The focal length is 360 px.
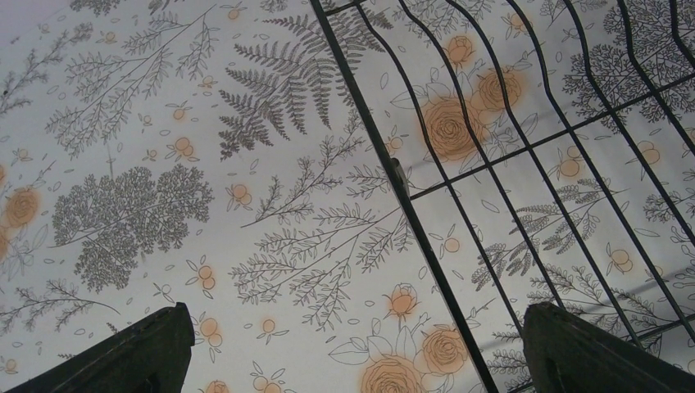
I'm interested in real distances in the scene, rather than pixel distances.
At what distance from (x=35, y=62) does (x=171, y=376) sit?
33.8 cm

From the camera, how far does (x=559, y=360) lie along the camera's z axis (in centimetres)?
7.8

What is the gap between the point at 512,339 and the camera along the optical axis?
0.701 feet

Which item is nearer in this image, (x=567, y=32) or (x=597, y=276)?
(x=597, y=276)

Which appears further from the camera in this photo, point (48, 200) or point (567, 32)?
point (48, 200)

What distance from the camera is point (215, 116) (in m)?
0.26

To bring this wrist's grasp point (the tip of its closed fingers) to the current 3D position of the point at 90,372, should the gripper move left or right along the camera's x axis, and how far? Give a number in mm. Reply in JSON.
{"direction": "left", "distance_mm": 47}

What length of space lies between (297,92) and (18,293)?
259 mm

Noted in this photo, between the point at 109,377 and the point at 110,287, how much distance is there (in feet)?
0.76

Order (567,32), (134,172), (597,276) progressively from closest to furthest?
1. (597,276)
2. (567,32)
3. (134,172)

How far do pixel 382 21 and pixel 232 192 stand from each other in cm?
16.3

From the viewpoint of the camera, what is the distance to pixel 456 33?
0.807 ft

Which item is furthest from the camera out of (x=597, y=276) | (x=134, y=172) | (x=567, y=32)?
(x=134, y=172)

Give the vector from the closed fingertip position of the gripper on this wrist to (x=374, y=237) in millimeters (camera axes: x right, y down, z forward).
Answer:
(15, -7, 139)

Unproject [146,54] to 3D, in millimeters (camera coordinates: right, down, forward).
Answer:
(-161, -112, 279)

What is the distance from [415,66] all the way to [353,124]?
0.06 metres

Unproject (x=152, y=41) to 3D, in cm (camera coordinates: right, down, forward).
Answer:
(-15.7, -12.3, 28.0)

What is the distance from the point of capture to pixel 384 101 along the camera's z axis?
246 millimetres

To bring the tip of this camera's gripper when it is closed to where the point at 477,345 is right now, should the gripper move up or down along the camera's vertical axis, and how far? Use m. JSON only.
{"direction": "down", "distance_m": 0.057}

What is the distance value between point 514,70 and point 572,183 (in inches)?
3.30

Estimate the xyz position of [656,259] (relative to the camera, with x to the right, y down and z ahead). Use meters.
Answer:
(0.183, 0.038, 0.209)

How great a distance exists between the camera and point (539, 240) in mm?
220

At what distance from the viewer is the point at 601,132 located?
223mm

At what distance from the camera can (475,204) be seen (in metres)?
0.23

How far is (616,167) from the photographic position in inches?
8.62

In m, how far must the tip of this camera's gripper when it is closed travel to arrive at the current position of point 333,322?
0.14

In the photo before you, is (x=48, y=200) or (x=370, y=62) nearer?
(x=370, y=62)
